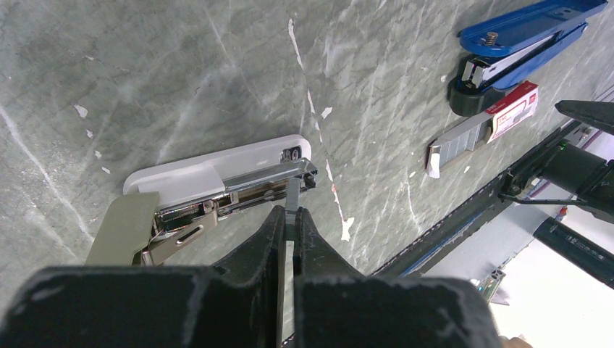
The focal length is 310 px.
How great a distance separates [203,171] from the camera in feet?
0.530

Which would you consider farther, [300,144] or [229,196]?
[300,144]

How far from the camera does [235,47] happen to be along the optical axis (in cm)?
14.7

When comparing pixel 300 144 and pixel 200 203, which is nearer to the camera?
pixel 200 203

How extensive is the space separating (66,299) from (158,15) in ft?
0.407

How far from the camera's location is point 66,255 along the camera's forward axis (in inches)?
6.24

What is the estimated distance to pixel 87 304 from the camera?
3.2 centimetres

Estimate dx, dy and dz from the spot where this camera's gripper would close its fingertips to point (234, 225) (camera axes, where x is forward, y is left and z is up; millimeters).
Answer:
(63, 43, -16)

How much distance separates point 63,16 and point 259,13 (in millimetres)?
75

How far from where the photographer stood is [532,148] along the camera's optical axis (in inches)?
17.90

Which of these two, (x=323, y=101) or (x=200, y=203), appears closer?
(x=200, y=203)

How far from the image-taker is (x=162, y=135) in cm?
15.1

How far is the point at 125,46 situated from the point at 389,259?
35.5 cm

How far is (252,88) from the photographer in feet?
0.534

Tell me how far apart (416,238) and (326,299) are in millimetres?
401

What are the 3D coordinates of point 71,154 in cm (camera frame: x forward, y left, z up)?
(13.4, 10.2, 0.9)

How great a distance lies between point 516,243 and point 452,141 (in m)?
0.676

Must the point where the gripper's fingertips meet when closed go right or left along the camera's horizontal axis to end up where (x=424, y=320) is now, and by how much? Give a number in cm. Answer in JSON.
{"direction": "right", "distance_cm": 1.8}

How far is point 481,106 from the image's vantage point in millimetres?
246

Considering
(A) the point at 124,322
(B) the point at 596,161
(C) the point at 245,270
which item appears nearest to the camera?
(A) the point at 124,322

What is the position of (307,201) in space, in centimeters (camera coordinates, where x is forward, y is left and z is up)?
(23.9, -0.1, -1.9)

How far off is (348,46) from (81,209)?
0.539ft

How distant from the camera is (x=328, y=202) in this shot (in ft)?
0.834

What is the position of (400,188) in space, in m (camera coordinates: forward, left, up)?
(0.306, -0.093, -0.012)

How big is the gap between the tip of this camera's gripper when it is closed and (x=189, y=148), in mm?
65

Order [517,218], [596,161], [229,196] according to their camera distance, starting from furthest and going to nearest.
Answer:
1. [517,218]
2. [596,161]
3. [229,196]

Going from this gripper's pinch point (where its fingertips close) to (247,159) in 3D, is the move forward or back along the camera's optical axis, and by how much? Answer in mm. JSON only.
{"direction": "forward", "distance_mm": 24}
